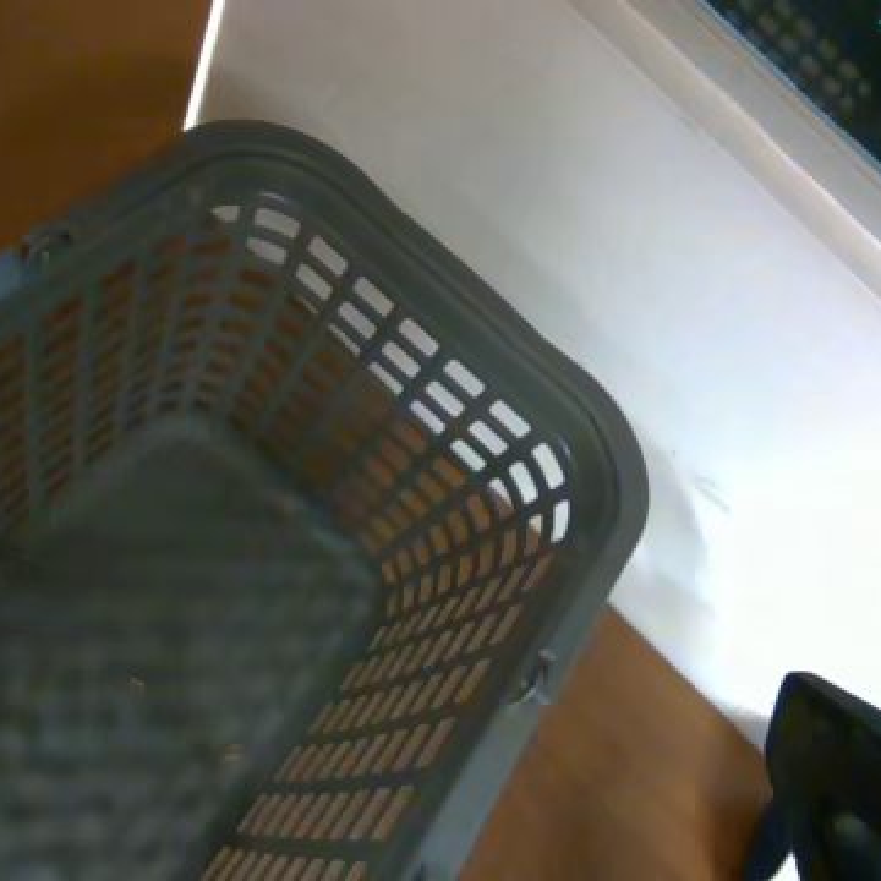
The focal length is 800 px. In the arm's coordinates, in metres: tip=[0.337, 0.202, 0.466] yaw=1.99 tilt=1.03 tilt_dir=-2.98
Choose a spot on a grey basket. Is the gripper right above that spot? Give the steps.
Grey basket: pixel (407, 417)
Where the gripper would land: (66, 856)
Gap right in the picture: about 0.142 m
Gap up in the picture: about 0.242 m
Picture right, in the arm's axes = (cos(yaw), sin(yaw)) = (cos(1.99), sin(1.99)) = (-0.407, 0.913)
Picture up, in the arm's axes = (-sin(yaw), cos(yaw)) = (-0.913, -0.407)
Move = gap right * picture right + gap up * picture up = 0.142 * (-0.407, 0.913) + 0.242 * (-0.913, -0.407) = (-0.279, 0.031) m
Target = tip + move = (0.337, 0.202) + (-0.279, 0.031) = (0.058, 0.233) m
Distance to move = sqrt((-0.279)^2 + 0.031^2) = 0.281 m
Lined up (within 0.02 m)? 0.281 >= 0.02, so no
